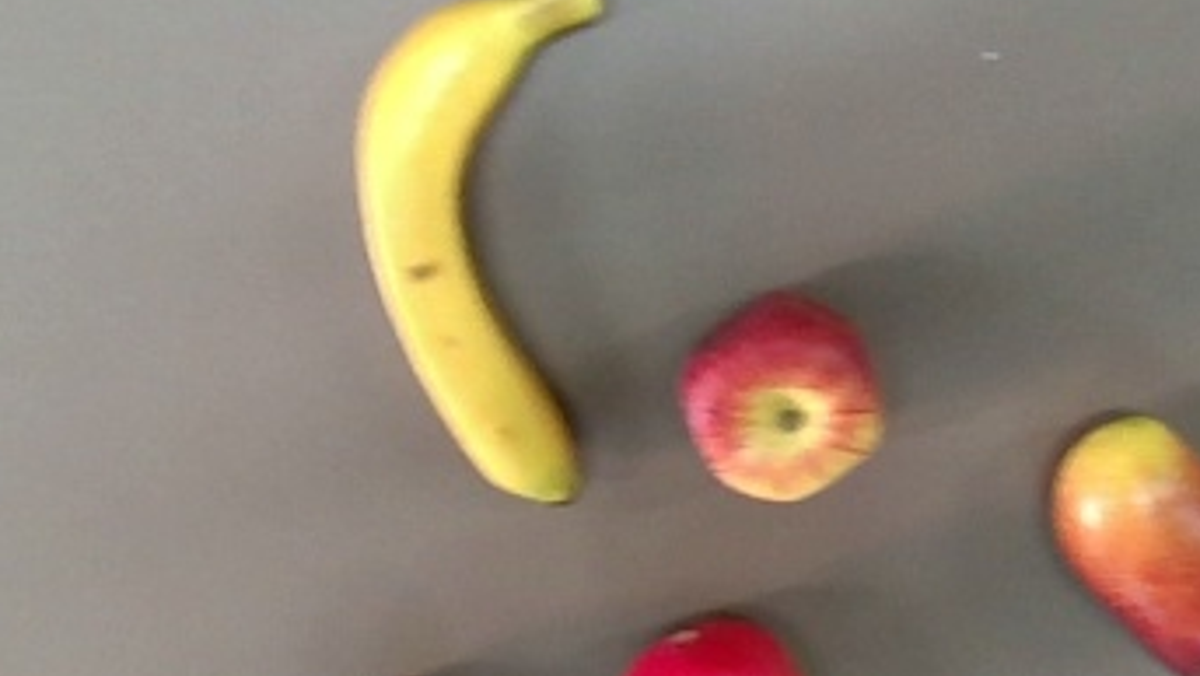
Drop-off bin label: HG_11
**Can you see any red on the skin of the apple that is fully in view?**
Yes, much of its skin is red.

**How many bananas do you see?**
Just one

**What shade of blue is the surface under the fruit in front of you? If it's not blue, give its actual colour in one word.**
Grey

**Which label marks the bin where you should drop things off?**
The drop-off bin is labelled HG_11.

**Would you mind estimating how wide the apple at pixel (x=785, y=401) is? Report lengths in millimetres. Roughly is fine.**
66 mm

**Kindly provide the distance between the banana at pixel (x=446, y=232) and the apple at pixel (x=785, y=401). Report lengths in millimetres. Roughly is fine.**
130 mm

**Estimate the distance from the camera to the banana at pixel (x=446, y=232). Report lengths in millimetres. Roughly is fine.**
471 mm

